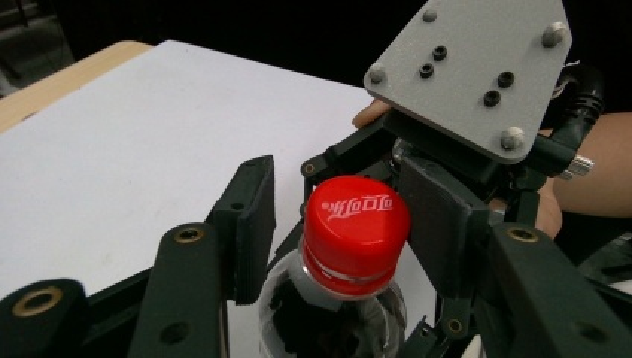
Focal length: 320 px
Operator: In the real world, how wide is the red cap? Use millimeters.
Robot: 26mm.
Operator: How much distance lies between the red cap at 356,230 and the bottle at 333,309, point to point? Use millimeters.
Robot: 27mm.
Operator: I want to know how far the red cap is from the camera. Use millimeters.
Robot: 83mm.
